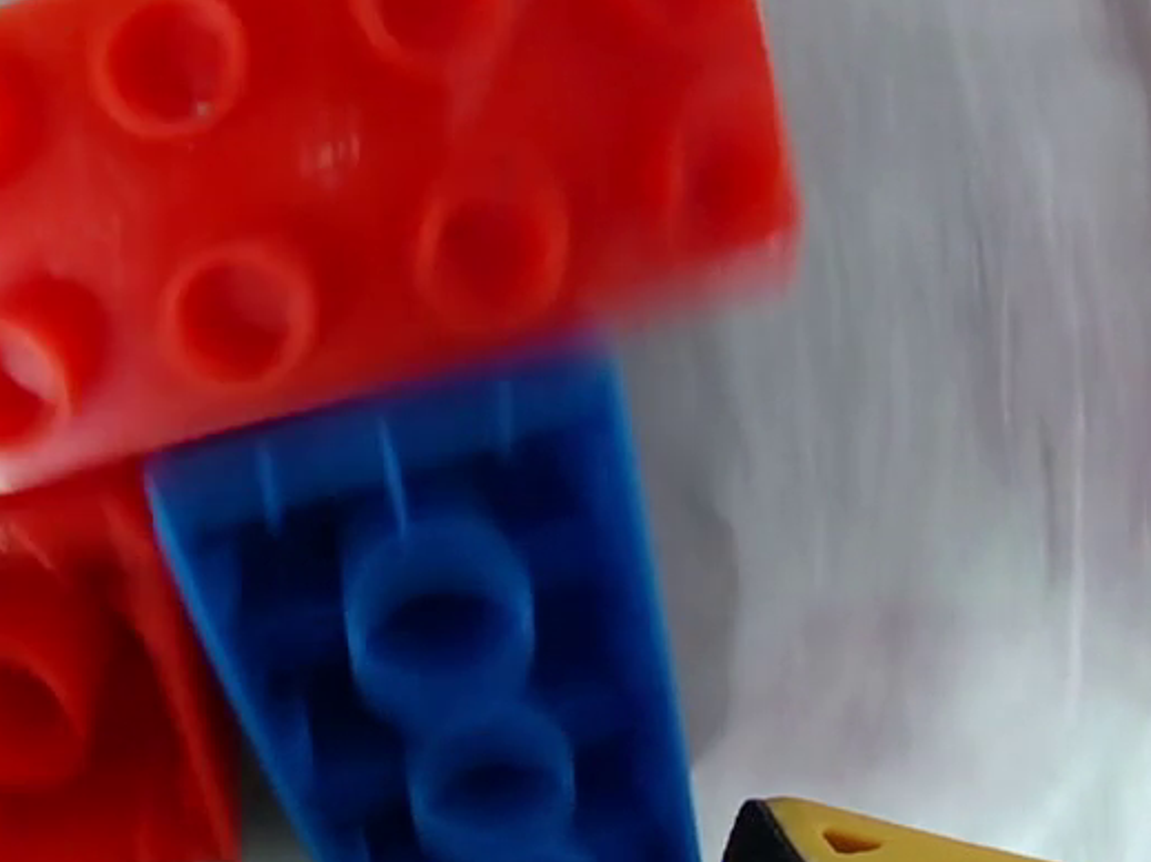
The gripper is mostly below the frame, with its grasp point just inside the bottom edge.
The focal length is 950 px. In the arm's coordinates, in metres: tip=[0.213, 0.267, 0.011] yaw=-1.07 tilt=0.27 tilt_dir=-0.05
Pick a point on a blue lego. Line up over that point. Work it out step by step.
Blue lego: pixel (440, 663)
Where the gripper would land: (462, 853)
Gap right in the picture ≈ -0.004 m
Gap up in the picture ≈ 0.034 m
Picture right, in the arm's axes = (cos(yaw), sin(yaw)) = (cos(-1.07), sin(-1.07)) = (0.480, -0.877)
Picture up, in the arm's axes = (-sin(yaw), cos(yaw)) = (0.877, 0.480)
Move = gap right · picture right + gap up · picture up = -0.004 · (0.480, -0.877) + 0.034 · (0.877, 0.480) = (0.028, 0.020) m
Target = tip + move = (0.213, 0.267) + (0.028, 0.020) = (0.241, 0.287) m
Distance to move = √(0.028² + 0.020²) = 0.034 m
Lined up already (within 0.02 m)? 0.034 ≥ 0.02, so no
